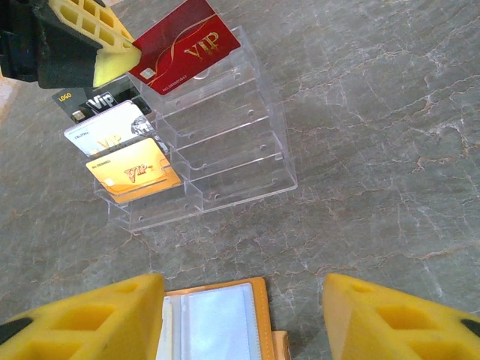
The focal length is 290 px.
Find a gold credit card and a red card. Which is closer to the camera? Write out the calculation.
Gold credit card: pixel (139, 165), depth ≈ 28.4 cm
Red card: pixel (192, 39), depth ≈ 21.2 cm
Depths: 21.2 < 28.4
Closer to the camera: red card
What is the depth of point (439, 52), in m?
0.250
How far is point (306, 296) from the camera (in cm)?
22.4
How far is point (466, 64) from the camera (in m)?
0.237
